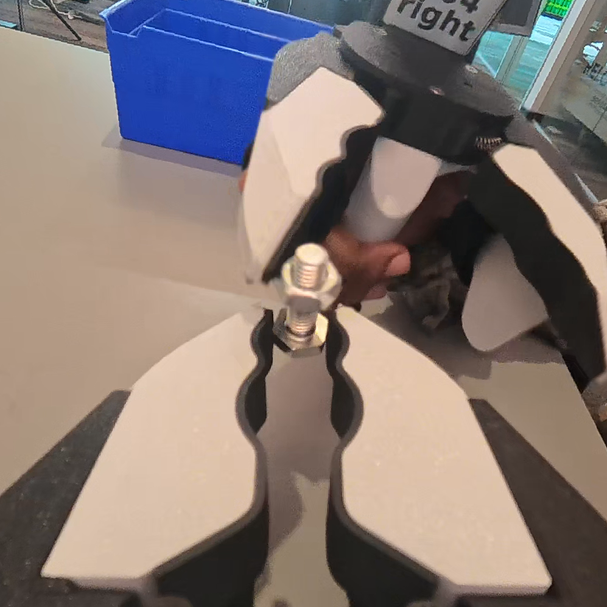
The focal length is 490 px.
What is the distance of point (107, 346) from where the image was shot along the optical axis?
0.284m

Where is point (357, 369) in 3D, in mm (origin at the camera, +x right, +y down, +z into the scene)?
(11, 14, 101)

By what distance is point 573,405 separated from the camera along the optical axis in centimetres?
33.2

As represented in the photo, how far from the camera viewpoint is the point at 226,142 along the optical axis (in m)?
0.496

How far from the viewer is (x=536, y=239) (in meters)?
0.153

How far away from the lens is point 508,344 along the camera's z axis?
1.218ft

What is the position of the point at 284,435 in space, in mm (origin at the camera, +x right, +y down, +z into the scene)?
(-11, 73, 260)

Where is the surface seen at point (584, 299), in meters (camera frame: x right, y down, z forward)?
(0.077, 0.000, 0.135)

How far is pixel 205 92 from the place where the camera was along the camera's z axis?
0.463m

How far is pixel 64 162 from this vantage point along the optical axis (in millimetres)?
440

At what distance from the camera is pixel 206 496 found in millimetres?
71

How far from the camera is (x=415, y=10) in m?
0.202
